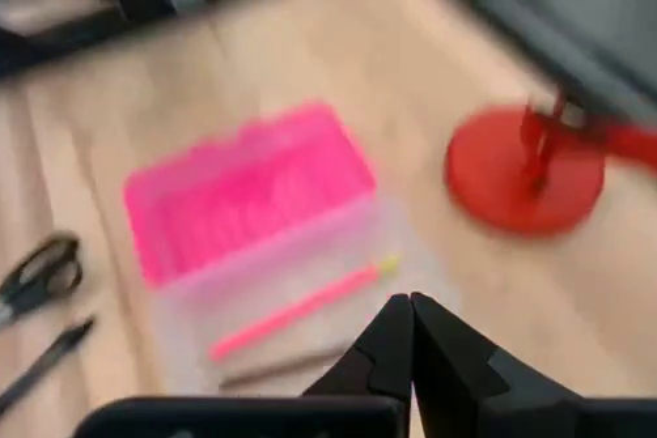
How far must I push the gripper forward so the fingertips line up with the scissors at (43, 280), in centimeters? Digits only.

25.1

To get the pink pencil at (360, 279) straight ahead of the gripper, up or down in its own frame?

down

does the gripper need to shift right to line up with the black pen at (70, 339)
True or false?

false

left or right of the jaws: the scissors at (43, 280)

left

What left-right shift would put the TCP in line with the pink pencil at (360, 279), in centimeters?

1.6 to the left

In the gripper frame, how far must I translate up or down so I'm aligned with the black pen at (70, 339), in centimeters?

15.2 down

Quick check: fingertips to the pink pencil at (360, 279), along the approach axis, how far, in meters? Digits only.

0.239

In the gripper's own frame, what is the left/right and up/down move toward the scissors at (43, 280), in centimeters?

30.8 to the left; 11.6 down

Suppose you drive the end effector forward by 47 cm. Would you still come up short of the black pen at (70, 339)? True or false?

false

